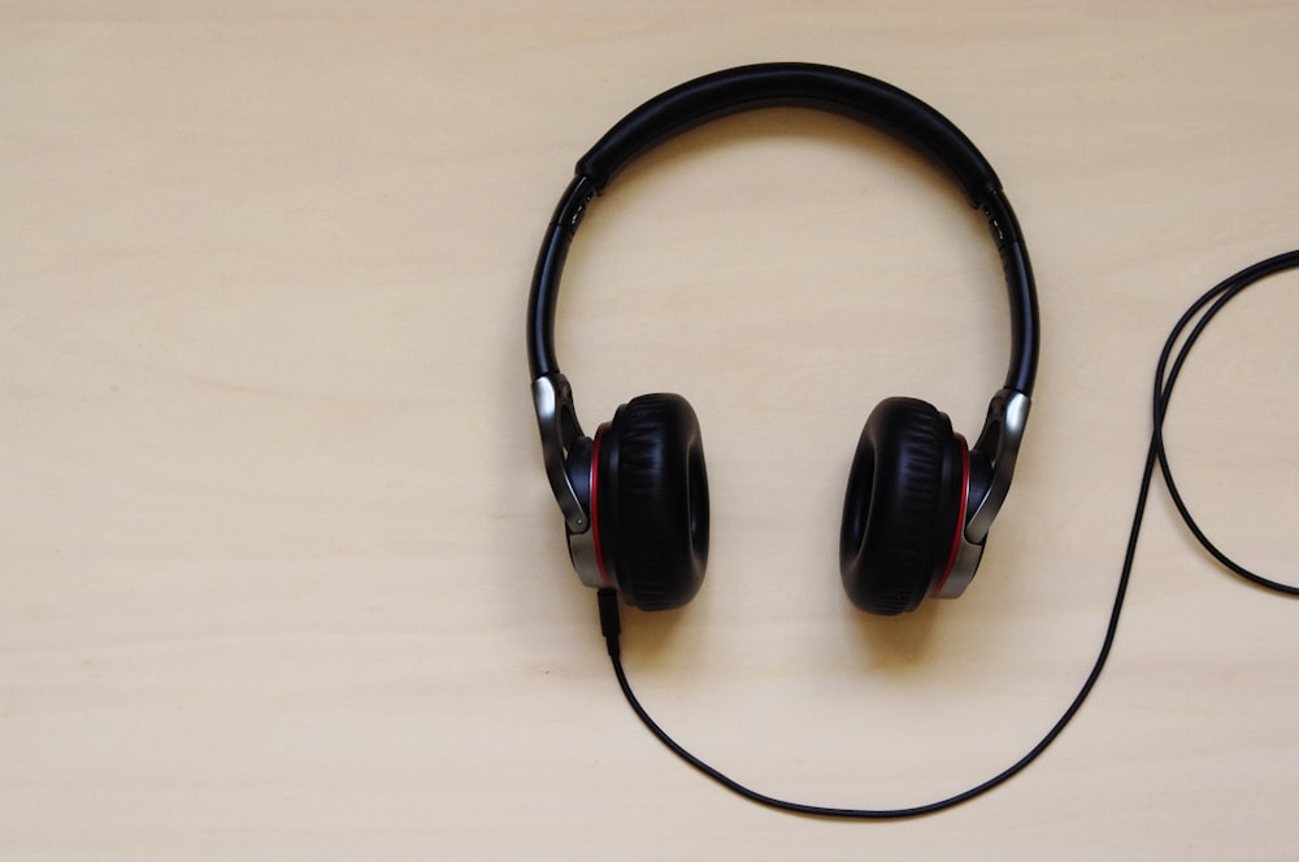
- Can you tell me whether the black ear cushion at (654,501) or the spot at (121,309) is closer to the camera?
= black ear cushion at (654,501)
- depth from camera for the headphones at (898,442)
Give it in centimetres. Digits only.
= 45.7
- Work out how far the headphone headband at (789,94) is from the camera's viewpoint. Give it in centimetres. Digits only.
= 50.4
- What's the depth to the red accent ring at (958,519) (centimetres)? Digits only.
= 45.4
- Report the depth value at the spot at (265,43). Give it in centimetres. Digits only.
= 55.8
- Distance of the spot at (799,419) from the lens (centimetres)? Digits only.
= 52.3
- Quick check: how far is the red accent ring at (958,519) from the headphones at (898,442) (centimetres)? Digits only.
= 3.1
